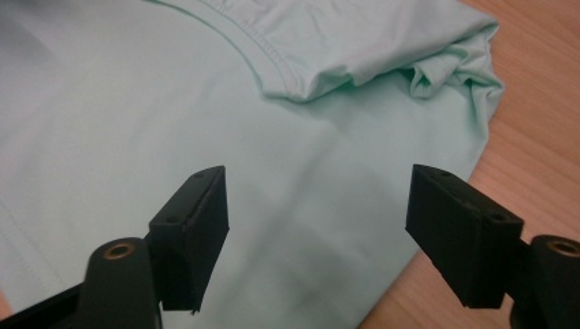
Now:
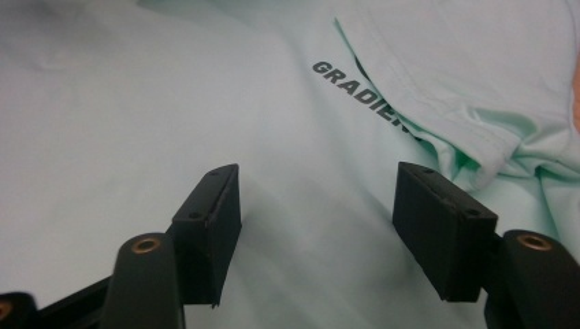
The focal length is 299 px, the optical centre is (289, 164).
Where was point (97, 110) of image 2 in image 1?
[92, 115]
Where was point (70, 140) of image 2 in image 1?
[73, 144]
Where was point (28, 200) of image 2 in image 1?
[46, 197]
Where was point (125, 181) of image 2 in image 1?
[126, 179]
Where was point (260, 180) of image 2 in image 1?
[236, 175]
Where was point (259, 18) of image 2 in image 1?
[229, 24]
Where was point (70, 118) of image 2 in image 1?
[69, 123]
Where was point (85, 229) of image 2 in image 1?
[99, 219]
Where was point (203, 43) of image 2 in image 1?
[180, 49]
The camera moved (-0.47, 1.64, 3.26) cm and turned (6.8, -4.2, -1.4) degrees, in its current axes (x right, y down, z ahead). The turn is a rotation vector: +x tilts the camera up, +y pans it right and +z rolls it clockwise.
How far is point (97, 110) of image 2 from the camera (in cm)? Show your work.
Same point in image 1: (92, 115)
Lens distortion: small
With the camera's turn undone = (92, 115) rotated by (-6.8, 4.2, 1.4) degrees = (125, 148)
Disparity in y = 148 − 110 = 38 px
Pixels from centre = 148 − 164 = -16 px
Depth = (focal length × move down − pixels from centre × move ahead) / disparity = (299 × 1.64 − (-16) × 3.26) / 38 = (490.36 − (-52.16)) / 38 = 542.52 / 38 = 14.3 cm
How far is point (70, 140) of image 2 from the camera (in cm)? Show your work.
Same point in image 1: (73, 144)
Lens distortion: small
With the camera's turn undone = (73, 144) rotated by (-6.8, 4.2, 1.4) degrees = (105, 175)
Disparity in x = 105 − 70 = 35 px
Pixels from centre = 105 − 289 = -184 px
Depth = (focal length × move right − pixels from centre × move ahead) / disparity = (299 × (-0.47) − (-184) × 3.26) / 35 = (-140.53 − (-599.84)) / 35 = 459.31 / 35 = 13.1 cm
